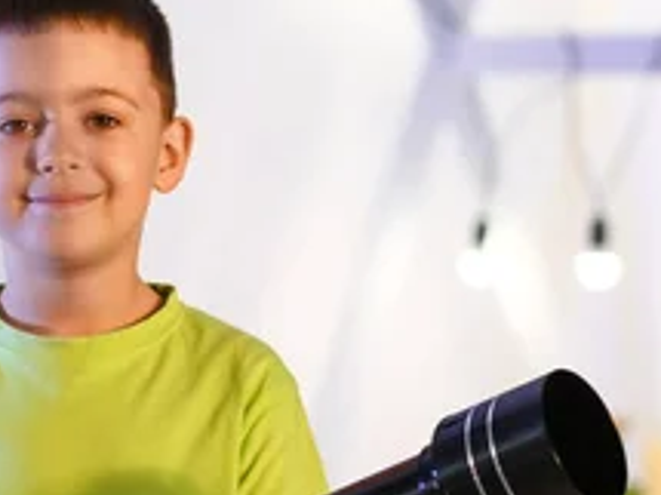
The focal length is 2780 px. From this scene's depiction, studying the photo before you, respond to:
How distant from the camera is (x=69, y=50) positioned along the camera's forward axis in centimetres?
157

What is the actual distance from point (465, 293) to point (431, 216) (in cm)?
20

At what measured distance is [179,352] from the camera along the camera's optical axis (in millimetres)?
1622

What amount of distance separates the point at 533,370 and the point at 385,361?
40 centimetres

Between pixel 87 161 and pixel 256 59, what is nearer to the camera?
pixel 87 161

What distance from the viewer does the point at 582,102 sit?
631 centimetres

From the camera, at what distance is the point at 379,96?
6099 mm

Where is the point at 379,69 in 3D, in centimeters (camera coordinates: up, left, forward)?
(39, -11, 611)

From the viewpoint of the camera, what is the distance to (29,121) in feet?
5.16

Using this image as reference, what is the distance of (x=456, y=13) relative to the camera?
17.9 ft

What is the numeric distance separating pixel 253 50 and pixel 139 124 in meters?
4.42

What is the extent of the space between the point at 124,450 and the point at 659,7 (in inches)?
185

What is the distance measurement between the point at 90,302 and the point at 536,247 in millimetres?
4728

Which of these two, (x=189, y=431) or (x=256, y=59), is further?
(x=256, y=59)

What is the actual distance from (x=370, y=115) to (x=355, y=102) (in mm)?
44

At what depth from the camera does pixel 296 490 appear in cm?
161

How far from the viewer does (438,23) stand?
18.0 feet

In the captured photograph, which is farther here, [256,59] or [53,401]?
[256,59]

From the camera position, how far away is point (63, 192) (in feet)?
5.09

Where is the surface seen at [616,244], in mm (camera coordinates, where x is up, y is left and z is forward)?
(6, -641, 6289)

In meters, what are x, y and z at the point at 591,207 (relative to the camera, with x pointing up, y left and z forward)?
(0.09, -0.59, 6.32)
